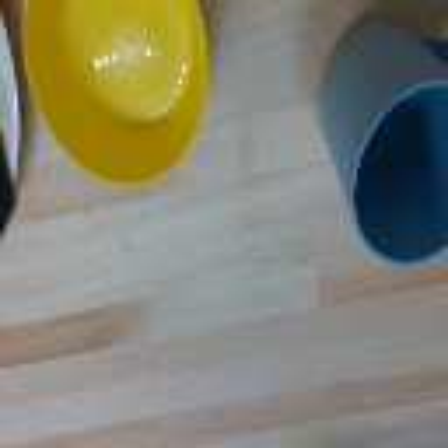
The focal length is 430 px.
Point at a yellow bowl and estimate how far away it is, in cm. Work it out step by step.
Position in the image: (120, 78)
Edges: (33, 92), (204, 92)
Size in pixels = 204 − 33 = 171 px
Actual size ≈ 10.7 cm
Depth = focal length × actual size / size in pixels = 430 × 10.7 / 171 = 26.9 cm
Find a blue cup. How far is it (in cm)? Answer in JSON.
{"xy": [400, 148], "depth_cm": 29.5}
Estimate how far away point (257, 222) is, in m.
0.336
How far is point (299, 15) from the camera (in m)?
0.279
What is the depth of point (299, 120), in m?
0.306
